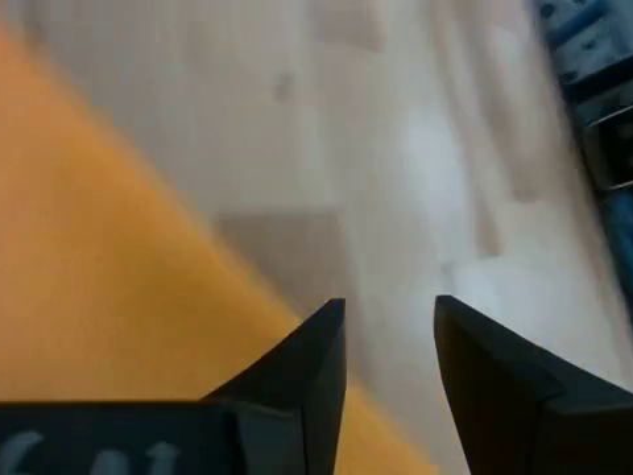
Pixel (530, 135) lies at roughly 253 millimeters from the camera.
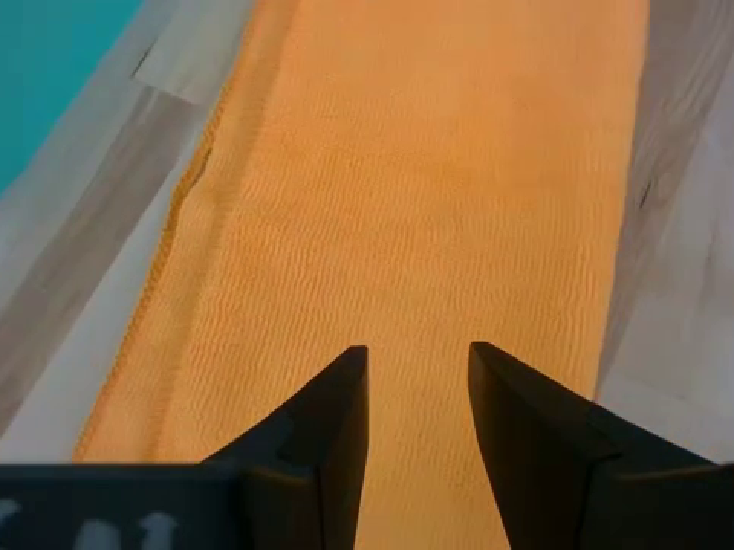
Pixel (601, 434) lies at roughly 64 millimeters from the camera.
